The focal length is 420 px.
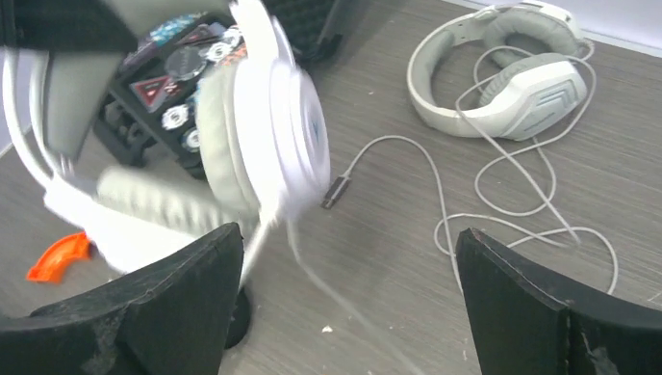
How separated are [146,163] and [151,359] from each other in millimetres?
569

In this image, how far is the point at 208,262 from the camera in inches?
4.66

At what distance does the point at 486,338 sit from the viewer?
0.115 meters

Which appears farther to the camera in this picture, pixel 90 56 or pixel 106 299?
pixel 90 56

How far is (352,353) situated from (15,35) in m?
0.377

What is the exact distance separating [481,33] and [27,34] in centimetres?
49.8

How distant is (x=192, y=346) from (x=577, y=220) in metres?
0.456

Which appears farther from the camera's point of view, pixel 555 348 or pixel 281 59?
pixel 281 59

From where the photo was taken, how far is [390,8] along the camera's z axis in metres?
0.659

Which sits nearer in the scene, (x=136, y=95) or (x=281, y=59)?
(x=281, y=59)

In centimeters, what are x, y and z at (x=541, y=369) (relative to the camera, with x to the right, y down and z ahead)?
(4.3, 3.7, 8.1)

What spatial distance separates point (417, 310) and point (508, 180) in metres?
0.188

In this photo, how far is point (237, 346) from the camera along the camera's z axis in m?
0.457

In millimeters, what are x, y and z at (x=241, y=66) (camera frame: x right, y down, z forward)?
(-50, -69, 239)

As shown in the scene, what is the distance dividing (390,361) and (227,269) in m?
0.332

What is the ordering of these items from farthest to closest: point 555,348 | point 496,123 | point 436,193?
point 436,193 > point 496,123 > point 555,348

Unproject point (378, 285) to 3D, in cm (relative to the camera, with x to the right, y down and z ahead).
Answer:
(5.3, 10.8, 45.6)

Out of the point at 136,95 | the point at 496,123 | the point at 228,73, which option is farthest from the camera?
the point at 136,95

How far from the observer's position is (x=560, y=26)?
1.488ft

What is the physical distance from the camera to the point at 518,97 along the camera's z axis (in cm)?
43.7

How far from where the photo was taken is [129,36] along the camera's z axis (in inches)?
12.38

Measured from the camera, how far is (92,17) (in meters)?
0.292

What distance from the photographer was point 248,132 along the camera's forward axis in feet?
0.735
